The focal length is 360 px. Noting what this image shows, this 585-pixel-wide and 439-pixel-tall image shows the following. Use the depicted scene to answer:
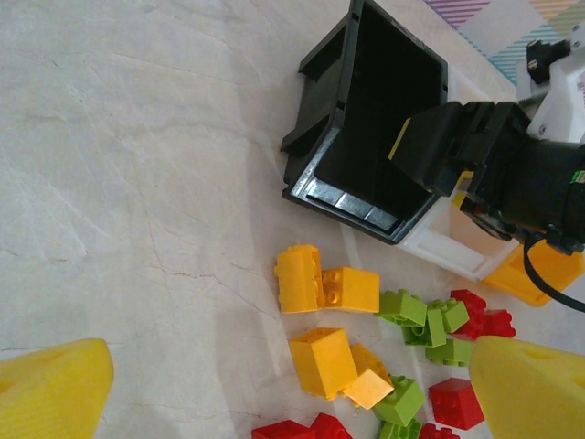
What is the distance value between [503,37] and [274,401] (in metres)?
0.632

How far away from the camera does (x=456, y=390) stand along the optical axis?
12.52 inches

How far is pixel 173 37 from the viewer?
28.3 cm

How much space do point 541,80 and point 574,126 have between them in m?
0.037

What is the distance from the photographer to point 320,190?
10.81 inches

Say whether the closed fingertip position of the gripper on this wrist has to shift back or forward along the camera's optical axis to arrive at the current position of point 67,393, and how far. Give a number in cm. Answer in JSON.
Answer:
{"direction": "back", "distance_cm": 1.7}

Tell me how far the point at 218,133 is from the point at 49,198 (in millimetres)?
126

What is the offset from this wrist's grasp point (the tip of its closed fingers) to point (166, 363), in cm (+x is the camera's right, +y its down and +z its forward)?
(-7.7, 5.5, 13.3)

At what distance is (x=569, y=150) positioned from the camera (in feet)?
0.660

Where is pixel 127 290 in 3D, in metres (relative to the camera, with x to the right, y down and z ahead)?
(-0.100, 0.044, 0.224)

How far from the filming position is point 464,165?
0.760 ft

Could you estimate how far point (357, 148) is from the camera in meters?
0.360

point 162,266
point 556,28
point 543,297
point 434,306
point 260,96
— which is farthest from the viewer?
point 556,28

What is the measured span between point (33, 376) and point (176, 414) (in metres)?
0.179

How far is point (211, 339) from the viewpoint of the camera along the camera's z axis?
24.4 centimetres

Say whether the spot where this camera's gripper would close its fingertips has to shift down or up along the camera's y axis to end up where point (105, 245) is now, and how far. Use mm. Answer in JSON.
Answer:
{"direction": "up", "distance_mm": 20}

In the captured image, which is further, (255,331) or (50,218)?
(255,331)

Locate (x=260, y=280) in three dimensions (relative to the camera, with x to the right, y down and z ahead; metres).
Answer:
(-0.020, 0.045, 0.274)

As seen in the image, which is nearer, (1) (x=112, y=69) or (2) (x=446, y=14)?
(1) (x=112, y=69)

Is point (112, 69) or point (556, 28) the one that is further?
point (556, 28)

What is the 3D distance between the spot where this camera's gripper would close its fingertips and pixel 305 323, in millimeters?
199

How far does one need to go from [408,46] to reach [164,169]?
244mm

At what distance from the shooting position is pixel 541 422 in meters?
0.069

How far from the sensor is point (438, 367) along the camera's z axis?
0.352 meters

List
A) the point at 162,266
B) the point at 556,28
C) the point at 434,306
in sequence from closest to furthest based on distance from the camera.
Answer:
the point at 162,266 → the point at 434,306 → the point at 556,28

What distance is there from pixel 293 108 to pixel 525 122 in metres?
0.185

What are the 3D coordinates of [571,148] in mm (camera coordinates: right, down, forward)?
(161, -41, 201)
